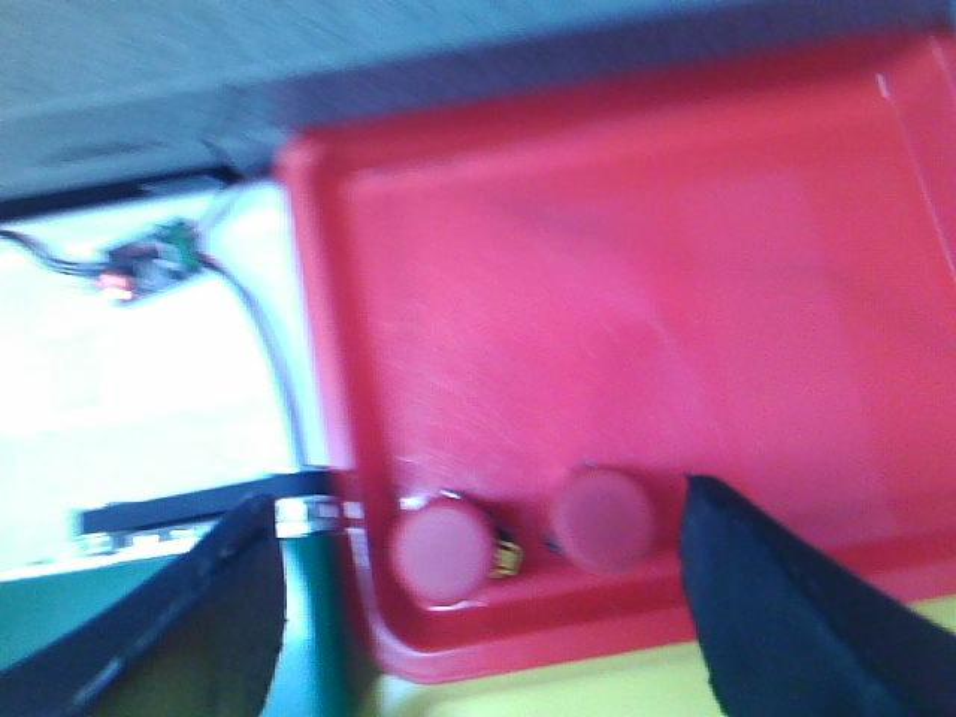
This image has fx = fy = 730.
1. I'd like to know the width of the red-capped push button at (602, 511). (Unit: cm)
3.6
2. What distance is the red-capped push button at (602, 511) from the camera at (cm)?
26.1
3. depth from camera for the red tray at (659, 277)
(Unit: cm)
35.8
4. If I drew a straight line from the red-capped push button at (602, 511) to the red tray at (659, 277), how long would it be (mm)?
141
